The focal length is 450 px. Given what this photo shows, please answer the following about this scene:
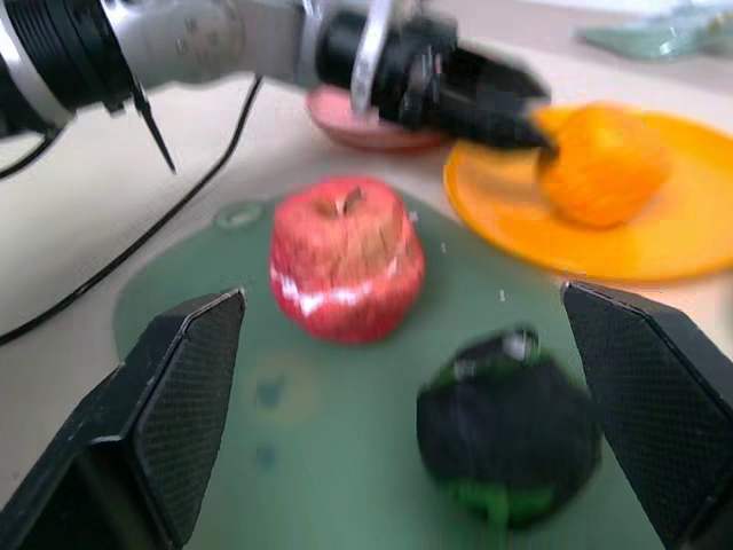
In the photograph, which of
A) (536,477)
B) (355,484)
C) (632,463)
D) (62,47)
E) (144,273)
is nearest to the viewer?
(632,463)

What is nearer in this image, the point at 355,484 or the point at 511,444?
the point at 511,444

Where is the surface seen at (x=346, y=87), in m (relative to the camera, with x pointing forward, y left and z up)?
(0.266, 0.009, 0.110)

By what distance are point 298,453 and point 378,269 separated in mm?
85

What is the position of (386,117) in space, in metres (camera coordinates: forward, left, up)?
(0.269, -0.015, 0.093)

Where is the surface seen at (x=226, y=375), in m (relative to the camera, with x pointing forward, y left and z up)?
(0.086, 0.026, -0.019)

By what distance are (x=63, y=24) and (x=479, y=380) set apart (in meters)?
0.244

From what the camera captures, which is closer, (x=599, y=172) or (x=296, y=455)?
(x=296, y=455)

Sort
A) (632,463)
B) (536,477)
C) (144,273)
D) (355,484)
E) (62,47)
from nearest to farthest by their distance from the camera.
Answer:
(632,463) → (536,477) → (355,484) → (62,47) → (144,273)

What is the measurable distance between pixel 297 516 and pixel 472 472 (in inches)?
2.94

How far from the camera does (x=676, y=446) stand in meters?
0.064

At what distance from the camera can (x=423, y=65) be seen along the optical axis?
0.241 metres

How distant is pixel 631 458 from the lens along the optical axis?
75 mm

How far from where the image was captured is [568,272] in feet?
0.792

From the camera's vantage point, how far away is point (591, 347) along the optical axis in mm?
88

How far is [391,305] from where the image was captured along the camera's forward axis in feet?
0.674

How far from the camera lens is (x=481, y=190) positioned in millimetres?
309

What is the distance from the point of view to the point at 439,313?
0.238m

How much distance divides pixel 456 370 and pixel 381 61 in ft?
0.574

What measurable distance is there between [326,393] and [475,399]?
3.49 inches

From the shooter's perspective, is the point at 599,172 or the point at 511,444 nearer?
the point at 511,444

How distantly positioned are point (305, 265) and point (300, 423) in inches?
2.78

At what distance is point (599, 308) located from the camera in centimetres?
8.5
